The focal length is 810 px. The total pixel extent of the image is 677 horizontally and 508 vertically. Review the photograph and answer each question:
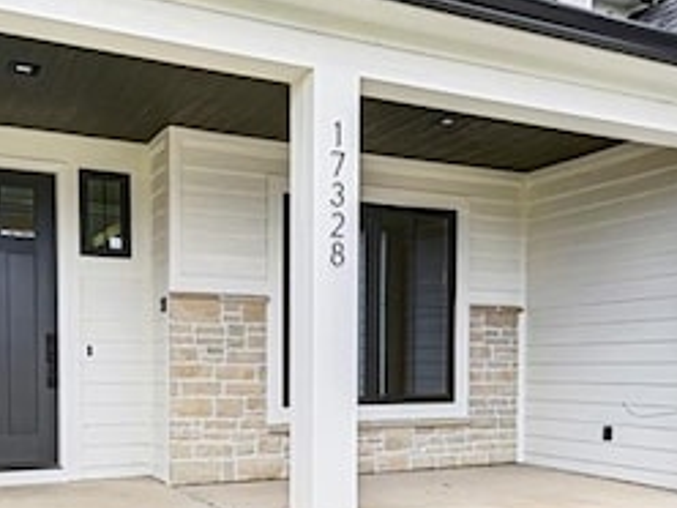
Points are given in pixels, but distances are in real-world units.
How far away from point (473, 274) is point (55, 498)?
4254 mm

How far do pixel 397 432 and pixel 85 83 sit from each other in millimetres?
3873

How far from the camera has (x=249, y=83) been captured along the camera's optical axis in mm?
5335

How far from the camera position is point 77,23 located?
377cm

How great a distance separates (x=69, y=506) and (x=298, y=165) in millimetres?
2719

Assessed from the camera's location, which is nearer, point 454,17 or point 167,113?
point 454,17

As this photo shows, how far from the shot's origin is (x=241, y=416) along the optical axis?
638 centimetres

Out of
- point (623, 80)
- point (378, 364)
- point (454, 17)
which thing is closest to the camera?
point (454, 17)

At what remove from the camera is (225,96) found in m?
5.61

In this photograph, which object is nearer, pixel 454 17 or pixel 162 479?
pixel 454 17

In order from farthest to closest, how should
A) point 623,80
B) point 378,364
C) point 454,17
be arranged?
point 378,364 → point 623,80 → point 454,17

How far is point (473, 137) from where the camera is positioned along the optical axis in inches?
264

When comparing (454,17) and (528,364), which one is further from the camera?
(528,364)

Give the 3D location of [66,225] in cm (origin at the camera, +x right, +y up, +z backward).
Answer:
(-216, 20, -640)

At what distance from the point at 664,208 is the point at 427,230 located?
1981 millimetres

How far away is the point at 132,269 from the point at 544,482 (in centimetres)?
382

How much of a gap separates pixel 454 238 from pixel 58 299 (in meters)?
3.59

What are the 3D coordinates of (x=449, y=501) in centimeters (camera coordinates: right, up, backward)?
(78, -176, -557)

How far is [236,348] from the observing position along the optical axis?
639cm

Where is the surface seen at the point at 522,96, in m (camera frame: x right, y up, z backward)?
(1.06, 0.87, -4.97)

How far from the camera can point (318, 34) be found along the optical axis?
4.36m

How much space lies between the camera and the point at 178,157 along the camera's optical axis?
631cm

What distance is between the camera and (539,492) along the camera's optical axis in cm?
599
